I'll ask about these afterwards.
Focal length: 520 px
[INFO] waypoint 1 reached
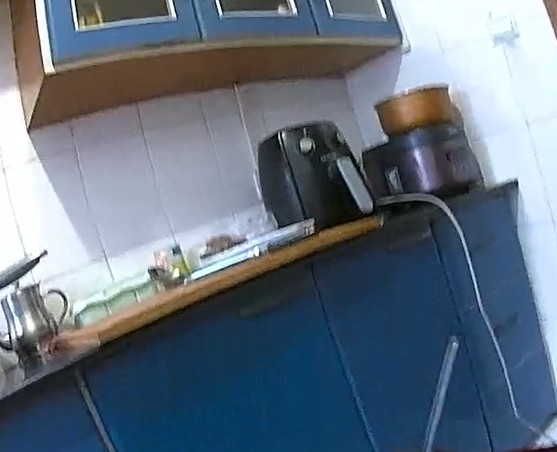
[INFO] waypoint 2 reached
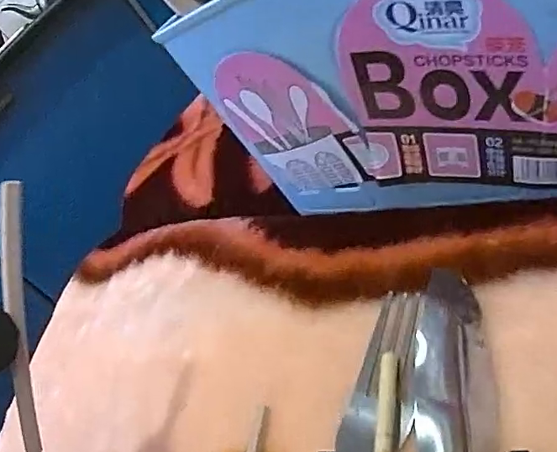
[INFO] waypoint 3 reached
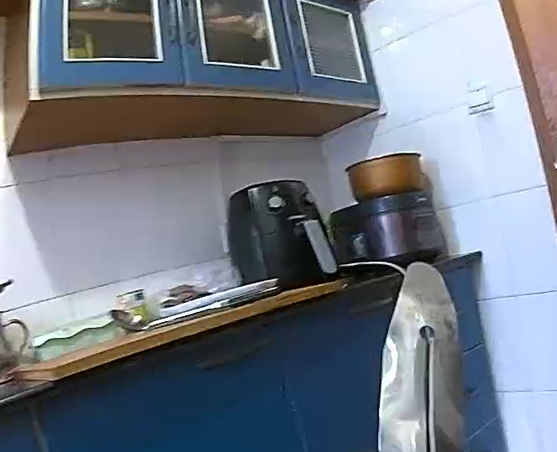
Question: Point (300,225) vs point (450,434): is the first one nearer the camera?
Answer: no

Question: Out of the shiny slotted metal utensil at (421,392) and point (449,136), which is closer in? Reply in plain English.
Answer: Between the shiny slotted metal utensil at (421,392) and point (449,136), the lens is nearest to the shiny slotted metal utensil at (421,392).

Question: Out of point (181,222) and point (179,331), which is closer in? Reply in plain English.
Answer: For point (181,222) versus point (179,331), closer to the camera is point (179,331).

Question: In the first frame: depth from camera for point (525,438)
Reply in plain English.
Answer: In camera coordinates, point (525,438) has a depth of 1270 millimetres.

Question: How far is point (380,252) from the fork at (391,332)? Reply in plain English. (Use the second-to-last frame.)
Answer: Straight-line distance, point (380,252) to the fork at (391,332): 38 millimetres.

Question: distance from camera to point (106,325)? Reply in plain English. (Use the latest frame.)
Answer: Point (106,325) appears at a camera distance of 1149 millimetres.

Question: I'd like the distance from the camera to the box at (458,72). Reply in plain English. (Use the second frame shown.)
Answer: The camera sees the box at (458,72) at a depth of 142 millimetres.

